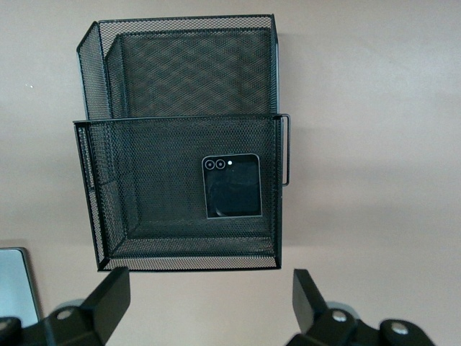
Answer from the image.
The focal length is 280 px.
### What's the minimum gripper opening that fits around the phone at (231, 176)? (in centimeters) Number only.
7.1

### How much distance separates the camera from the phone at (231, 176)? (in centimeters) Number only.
35.1

